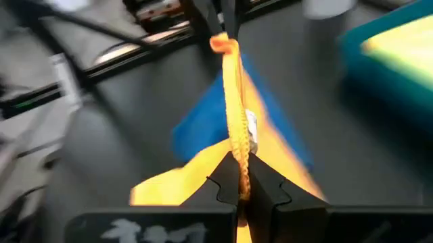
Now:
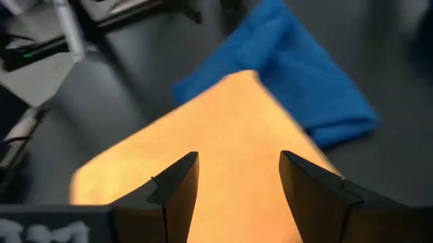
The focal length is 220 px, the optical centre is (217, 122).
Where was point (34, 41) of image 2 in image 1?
[28, 89]
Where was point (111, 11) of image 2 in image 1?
[100, 60]
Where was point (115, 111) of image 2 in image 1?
[118, 159]
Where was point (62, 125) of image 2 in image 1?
[73, 173]
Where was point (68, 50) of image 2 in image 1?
[62, 98]
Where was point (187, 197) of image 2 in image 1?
on the gripper
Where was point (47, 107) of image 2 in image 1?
[57, 157]
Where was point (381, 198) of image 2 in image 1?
on the gripper
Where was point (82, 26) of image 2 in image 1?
[76, 77]
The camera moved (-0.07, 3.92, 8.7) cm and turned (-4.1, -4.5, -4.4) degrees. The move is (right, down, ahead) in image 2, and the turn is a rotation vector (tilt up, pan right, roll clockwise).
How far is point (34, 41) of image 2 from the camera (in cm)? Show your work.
Same point in image 1: (28, 89)
Lens distortion: small
With the camera's turn undone = (28, 89) rotated by (4.1, 4.5, 4.4) degrees = (57, 62)
Shift in x = 57 - 34 = 23 px
Pixels from centre = 57 - 217 = -160 px
Depth = (focal length * move right - pixels from centre * move ahead) / shift = (220 * (-0.07) - (-160) * 8.7) / 23 = (-15.4 - (-1392)) / 23 = 1376.6 / 23 = 59.9 cm
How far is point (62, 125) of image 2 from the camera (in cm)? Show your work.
Same point in image 1: (73, 173)
Lens distortion: small
With the camera's turn undone = (73, 173) rotated by (4.1, 4.5, 4.4) degrees = (95, 145)
Shift in x = 95 - 62 = 33 px
Pixels from centre = 95 - 217 = -122 px
Depth = (focal length * move right - pixels from centre * move ahead) / shift = (220 * (-0.07) - (-122) * 8.7) / 33 = (-15.4 - (-1061.4)) / 33 = 1046 / 33 = 31.7 cm
